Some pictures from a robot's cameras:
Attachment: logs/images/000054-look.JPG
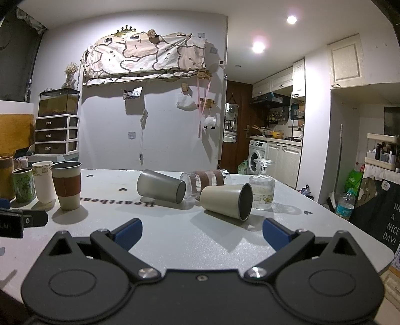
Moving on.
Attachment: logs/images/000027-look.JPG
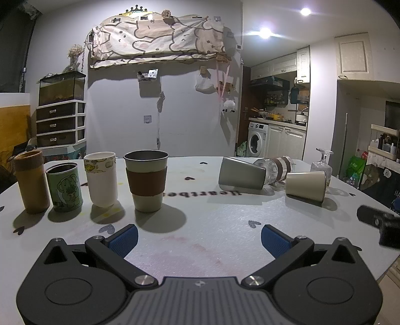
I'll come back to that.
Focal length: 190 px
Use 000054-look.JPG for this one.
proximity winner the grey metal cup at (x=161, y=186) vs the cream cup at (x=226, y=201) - The cream cup.
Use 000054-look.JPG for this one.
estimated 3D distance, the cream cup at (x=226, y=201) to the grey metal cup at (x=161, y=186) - 0.17m.
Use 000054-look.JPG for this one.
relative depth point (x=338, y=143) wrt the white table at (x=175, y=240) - 1.11m.
